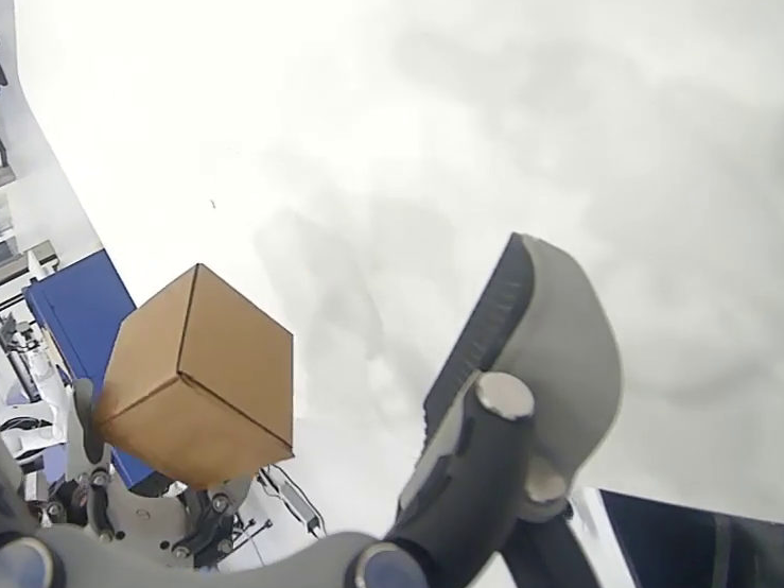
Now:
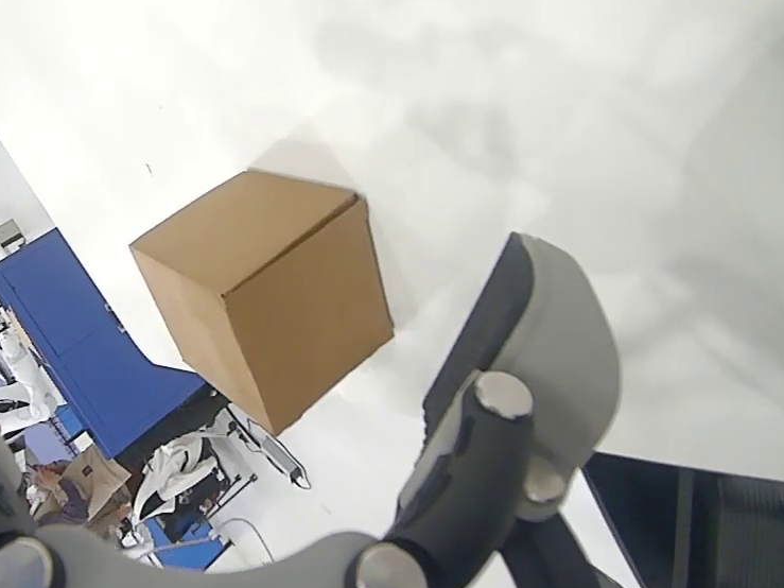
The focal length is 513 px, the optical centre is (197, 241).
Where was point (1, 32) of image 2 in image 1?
[80, 66]
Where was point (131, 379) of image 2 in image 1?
hidden
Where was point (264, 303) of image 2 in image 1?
moved
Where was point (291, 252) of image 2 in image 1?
moved
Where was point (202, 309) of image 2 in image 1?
moved
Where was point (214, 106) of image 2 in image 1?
[288, 148]
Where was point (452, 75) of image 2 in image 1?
[518, 137]
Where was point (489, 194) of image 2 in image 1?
hidden
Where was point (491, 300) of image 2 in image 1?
on the gripper
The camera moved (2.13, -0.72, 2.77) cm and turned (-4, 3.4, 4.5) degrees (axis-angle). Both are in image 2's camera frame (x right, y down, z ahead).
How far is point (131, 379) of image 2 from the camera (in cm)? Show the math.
Match in image 1: hidden, so can't triangulate
Estimated depth ≈ 141.7 cm
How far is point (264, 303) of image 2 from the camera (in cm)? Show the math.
Match in image 1: it moved, so can't triangulate
Estimated depth ≈ 20.8 cm
